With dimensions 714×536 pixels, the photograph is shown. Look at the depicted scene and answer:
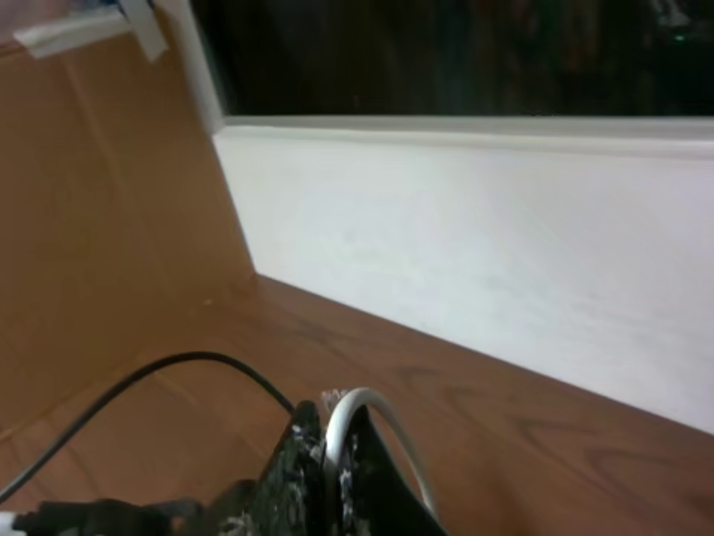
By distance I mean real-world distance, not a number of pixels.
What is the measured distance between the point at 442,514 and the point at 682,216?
432 millimetres

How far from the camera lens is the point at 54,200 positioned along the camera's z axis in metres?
0.810

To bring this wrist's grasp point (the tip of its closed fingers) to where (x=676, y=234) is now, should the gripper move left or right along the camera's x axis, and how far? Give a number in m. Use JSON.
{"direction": "right", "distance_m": 0.353}

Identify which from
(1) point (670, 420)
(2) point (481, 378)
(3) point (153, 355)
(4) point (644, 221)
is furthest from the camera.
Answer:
(3) point (153, 355)

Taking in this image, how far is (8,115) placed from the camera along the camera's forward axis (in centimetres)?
73.2

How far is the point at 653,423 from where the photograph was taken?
661 mm

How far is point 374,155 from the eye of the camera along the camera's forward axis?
0.770 metres

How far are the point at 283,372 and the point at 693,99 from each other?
0.692 m

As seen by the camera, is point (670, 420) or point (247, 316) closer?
point (670, 420)

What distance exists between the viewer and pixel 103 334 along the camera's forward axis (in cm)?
92.9

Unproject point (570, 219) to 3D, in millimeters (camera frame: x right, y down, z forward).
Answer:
(262, -60, 618)

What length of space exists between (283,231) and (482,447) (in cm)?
58.8

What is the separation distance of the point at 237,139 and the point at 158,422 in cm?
56.9

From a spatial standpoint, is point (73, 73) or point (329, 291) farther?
point (329, 291)

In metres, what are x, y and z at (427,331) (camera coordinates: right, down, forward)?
(0.125, 0.114, 0.885)

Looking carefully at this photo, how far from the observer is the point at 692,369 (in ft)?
2.004

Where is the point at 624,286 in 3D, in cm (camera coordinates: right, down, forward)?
(32.4, 2.3, 61.5)

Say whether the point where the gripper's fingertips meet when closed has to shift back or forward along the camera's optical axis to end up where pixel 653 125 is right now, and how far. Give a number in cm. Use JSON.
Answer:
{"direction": "forward", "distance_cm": 45.3}

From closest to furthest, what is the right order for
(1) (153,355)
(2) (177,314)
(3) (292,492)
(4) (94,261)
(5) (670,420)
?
1. (3) (292,492)
2. (5) (670,420)
3. (4) (94,261)
4. (1) (153,355)
5. (2) (177,314)

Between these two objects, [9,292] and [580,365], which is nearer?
[580,365]

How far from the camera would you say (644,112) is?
22.38 inches

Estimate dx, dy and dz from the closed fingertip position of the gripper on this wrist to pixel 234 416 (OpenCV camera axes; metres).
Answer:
(-0.197, 0.212, 0.694)

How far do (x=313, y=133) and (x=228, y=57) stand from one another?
28.8cm

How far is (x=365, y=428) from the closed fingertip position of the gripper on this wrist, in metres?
0.020

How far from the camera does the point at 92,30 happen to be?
31.41 inches

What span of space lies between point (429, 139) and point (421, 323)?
0.344 m

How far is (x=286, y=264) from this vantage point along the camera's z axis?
1089 millimetres
